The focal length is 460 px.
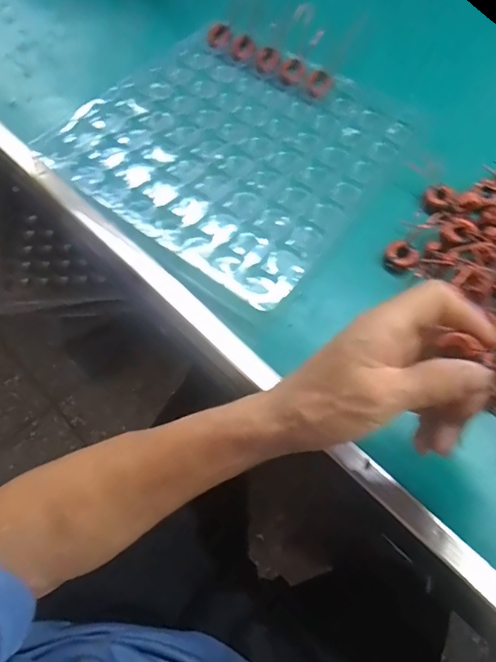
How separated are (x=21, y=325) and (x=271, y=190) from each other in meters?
0.904

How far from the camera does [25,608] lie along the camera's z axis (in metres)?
0.273

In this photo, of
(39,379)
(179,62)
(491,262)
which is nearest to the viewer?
(491,262)

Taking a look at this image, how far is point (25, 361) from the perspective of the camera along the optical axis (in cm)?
111.4

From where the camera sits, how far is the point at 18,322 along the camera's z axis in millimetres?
1115

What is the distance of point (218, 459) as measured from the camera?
0.275m

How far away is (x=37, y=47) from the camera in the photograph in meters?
0.552

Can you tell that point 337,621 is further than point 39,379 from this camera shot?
No

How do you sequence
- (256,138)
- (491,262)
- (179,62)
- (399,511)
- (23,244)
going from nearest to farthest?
1. (399,511)
2. (491,262)
3. (256,138)
4. (179,62)
5. (23,244)

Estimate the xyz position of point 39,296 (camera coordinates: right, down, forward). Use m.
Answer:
(-0.375, -0.061, 0.827)

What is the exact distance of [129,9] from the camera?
1.980ft

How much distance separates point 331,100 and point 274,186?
138mm

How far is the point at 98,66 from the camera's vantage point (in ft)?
1.841

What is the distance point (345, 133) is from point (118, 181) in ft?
0.756

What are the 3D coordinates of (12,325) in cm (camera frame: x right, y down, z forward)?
(-57.3, -1.2, 112.0)

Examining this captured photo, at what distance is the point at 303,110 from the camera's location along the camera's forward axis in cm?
47.9

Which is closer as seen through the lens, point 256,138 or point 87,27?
point 256,138

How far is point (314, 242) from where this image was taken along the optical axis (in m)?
0.398

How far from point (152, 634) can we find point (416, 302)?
0.341m

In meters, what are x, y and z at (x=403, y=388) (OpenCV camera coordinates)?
(0.080, 0.029, 0.233)

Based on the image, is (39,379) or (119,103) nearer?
(119,103)

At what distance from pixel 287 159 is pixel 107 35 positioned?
0.334 m
